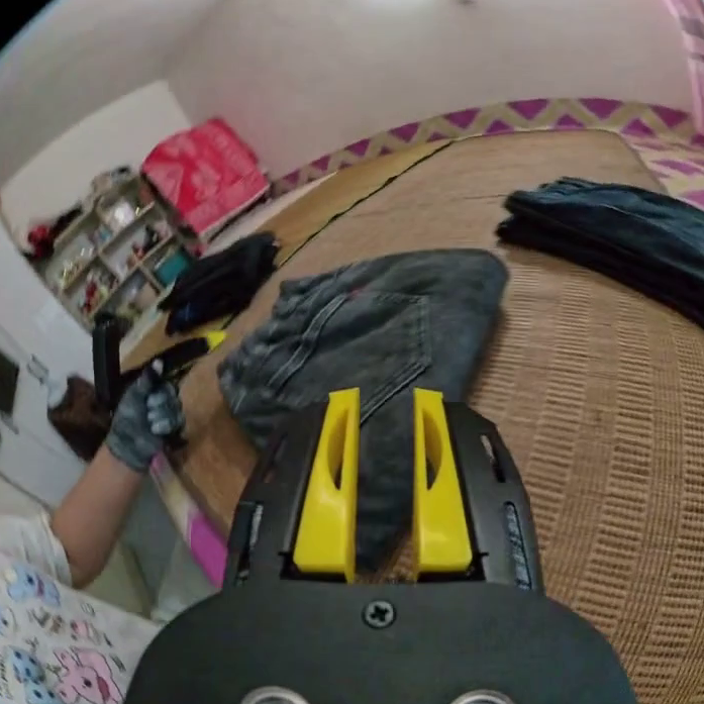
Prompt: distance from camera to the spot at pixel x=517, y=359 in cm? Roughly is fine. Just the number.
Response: 25

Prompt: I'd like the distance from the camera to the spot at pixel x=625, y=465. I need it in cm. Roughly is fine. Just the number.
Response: 14

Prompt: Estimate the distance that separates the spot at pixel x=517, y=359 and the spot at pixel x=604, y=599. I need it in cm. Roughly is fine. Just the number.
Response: 22

